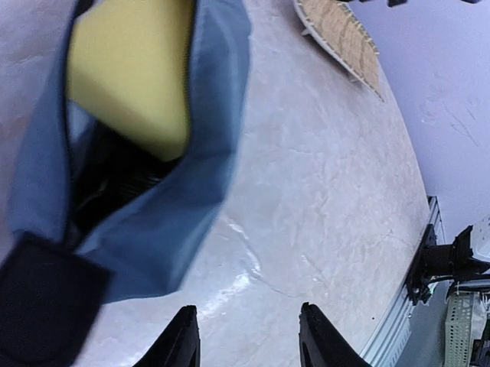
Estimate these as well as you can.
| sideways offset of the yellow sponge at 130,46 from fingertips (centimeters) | 4.4 to the left |
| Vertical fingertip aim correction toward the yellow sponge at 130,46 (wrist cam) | up |
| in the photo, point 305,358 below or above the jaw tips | below |
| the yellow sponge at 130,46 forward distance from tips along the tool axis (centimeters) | 3.8 |
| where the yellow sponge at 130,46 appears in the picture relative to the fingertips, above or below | above |
